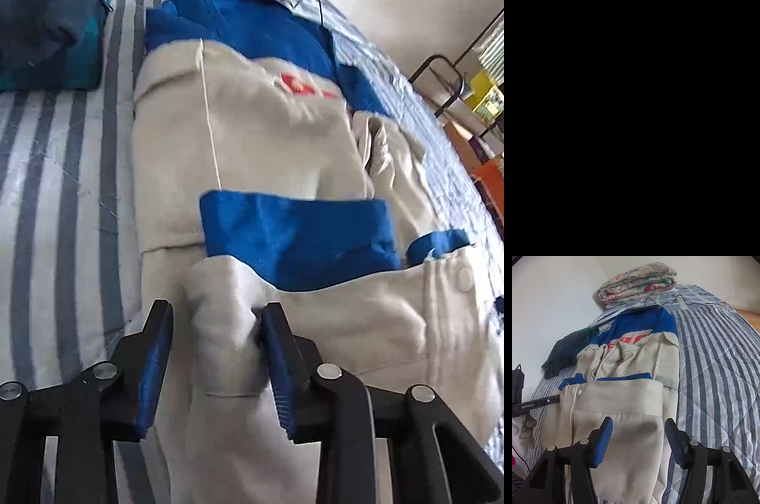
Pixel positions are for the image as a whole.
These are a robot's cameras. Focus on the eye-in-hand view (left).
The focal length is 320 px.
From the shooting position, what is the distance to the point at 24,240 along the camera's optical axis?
128 millimetres

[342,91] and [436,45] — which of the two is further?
[436,45]

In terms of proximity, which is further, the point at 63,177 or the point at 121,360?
the point at 63,177

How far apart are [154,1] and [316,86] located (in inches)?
8.69

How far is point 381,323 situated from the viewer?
0.14 metres

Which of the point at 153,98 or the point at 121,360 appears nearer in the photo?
the point at 121,360

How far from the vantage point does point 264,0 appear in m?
0.37

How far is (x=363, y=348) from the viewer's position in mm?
140

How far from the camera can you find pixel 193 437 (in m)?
0.11

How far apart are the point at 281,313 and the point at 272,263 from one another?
1.55 inches

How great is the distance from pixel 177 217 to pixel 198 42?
0.457ft

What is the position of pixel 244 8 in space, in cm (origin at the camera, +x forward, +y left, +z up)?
(35.1, 0.0, 33.0)

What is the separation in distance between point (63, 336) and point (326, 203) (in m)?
0.14

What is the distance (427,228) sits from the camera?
25.2 cm

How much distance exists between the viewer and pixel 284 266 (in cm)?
15.2

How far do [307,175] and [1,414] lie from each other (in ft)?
0.61

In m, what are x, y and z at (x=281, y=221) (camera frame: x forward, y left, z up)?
(0.158, -0.015, 0.015)

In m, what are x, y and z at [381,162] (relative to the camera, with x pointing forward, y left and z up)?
(0.254, -0.112, 0.074)

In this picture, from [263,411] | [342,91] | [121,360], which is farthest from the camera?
[342,91]

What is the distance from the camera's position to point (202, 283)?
12.3 cm

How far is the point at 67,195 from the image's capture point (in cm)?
14.8

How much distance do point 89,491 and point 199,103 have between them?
0.19 metres

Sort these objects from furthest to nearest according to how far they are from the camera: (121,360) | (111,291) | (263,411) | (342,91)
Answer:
1. (342,91)
2. (111,291)
3. (263,411)
4. (121,360)
